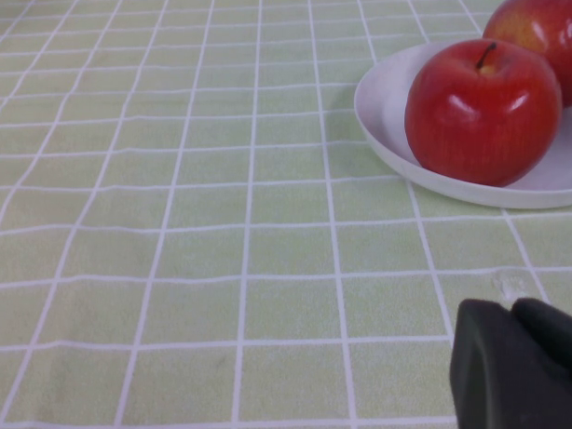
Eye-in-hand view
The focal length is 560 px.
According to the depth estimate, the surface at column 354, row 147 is 37.2 cm from the camera.
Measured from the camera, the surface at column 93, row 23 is 55.2 cm away.
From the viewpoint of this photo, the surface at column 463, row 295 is 27.4 cm away.
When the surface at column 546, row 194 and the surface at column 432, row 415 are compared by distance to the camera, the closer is the surface at column 432, row 415.
